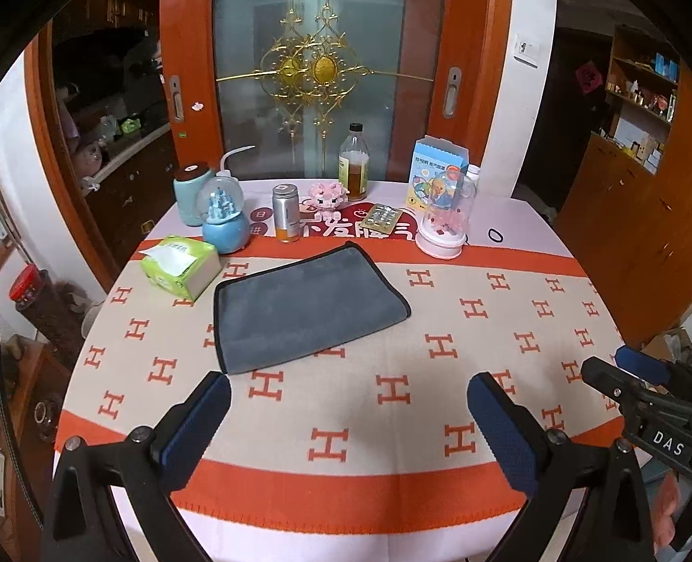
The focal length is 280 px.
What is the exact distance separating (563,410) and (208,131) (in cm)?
106.0

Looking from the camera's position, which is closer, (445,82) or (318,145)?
(445,82)

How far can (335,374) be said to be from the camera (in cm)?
37.5

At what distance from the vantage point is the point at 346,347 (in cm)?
40.6

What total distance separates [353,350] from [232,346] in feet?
0.573

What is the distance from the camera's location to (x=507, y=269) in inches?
21.75

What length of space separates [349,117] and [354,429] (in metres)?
0.760

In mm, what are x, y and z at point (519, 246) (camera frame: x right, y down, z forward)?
(441, -94, 624)

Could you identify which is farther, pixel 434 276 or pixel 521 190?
pixel 521 190

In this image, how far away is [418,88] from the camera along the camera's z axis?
642 mm

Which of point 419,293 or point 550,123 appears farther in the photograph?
point 550,123

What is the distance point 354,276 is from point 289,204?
0.614 ft

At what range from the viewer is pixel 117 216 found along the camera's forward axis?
112.0cm

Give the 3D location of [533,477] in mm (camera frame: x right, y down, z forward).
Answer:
(55, 56, 53)

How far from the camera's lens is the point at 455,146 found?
22.09 inches

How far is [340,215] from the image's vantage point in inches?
24.78

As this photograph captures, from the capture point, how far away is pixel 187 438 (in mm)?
71
